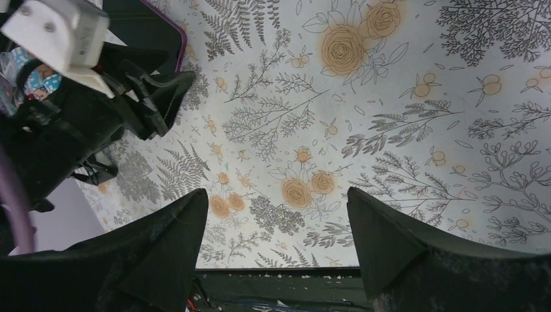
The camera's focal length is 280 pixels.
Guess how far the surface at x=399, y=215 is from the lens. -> 10.2 cm.
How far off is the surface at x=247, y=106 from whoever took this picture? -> 33.3 cm.
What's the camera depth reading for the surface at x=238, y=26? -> 30.0 cm.
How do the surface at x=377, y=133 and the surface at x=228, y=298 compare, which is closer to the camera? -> The surface at x=377, y=133.
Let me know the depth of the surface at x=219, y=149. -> 38.5 cm.
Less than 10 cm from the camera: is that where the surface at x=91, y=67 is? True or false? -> False.
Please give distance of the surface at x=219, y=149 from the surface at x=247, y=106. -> 8.4 cm.
